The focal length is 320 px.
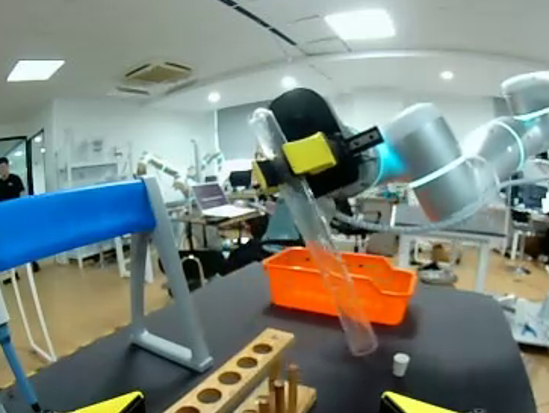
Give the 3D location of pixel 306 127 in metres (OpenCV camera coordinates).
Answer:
(0.032, -0.082, 0.324)

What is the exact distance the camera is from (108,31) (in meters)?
2.501

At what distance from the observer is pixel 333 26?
2899 millimetres

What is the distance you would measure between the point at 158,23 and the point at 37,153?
137.91 inches

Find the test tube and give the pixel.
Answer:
(321, 244)

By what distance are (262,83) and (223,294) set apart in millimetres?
4755

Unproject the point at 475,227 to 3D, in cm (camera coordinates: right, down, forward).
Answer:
(126.5, 6.5, 175.0)

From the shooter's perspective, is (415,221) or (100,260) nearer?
(415,221)

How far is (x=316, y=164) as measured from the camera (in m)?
0.223

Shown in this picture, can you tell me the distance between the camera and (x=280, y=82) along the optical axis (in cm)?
486.1

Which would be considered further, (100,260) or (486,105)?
(486,105)

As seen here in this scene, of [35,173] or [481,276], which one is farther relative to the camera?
[35,173]

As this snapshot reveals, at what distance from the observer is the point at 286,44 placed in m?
3.489

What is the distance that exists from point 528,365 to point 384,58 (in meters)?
3.586

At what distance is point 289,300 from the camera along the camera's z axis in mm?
613

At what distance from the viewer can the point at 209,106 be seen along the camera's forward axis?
19.824ft

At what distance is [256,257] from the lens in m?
2.049

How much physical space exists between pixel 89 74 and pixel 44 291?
108.39 inches
